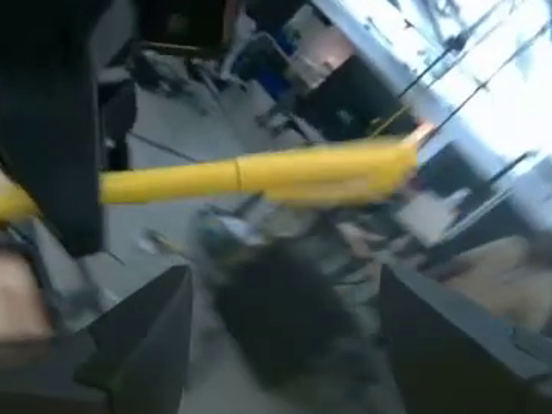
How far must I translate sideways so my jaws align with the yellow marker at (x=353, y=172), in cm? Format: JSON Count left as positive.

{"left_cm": -2.2}

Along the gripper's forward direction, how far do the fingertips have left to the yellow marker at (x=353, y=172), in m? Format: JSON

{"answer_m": 0.043}

